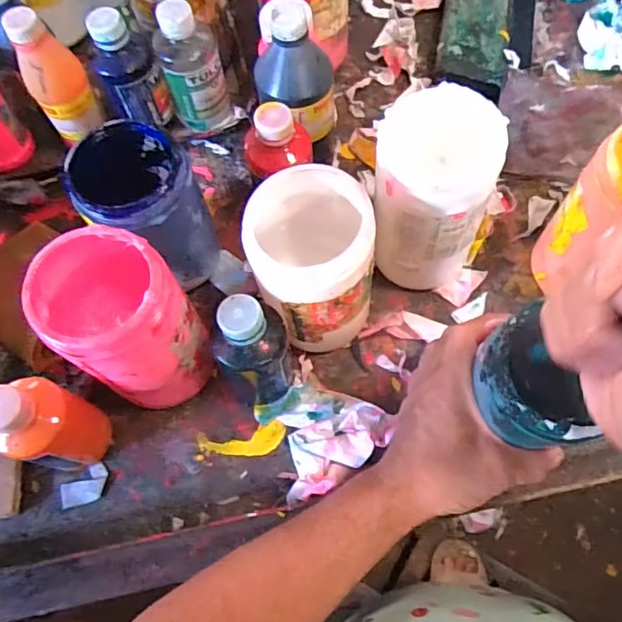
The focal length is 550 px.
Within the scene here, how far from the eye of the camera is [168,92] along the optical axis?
0.595 metres

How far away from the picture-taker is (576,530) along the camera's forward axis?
1318 mm

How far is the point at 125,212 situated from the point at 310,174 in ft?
0.464

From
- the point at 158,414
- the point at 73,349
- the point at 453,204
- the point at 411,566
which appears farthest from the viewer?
the point at 411,566

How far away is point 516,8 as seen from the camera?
2.193 ft

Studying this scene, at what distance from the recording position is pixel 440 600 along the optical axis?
37.6cm

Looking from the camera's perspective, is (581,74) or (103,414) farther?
(581,74)

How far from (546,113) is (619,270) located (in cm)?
44.7

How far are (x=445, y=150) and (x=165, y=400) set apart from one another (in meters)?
0.301

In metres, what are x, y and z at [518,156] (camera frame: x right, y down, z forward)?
(0.218, -0.162, 0.572)

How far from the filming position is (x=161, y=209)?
0.428 metres

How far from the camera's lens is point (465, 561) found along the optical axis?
128.1 cm

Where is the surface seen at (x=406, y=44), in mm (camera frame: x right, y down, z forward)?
(111, -308, 642)

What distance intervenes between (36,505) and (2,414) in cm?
14.8

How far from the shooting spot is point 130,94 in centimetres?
56.5

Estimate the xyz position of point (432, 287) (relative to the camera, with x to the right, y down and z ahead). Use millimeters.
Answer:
(120, -23, 536)

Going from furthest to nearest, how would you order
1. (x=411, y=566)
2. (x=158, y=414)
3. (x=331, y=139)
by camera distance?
1. (x=411, y=566)
2. (x=331, y=139)
3. (x=158, y=414)

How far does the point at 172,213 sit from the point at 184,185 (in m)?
0.024

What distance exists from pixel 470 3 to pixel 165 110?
0.375 meters

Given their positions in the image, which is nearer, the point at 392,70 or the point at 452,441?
the point at 452,441

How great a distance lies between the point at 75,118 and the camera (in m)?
0.581

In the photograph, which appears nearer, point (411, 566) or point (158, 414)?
point (158, 414)

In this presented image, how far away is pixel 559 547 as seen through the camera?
4.321 ft
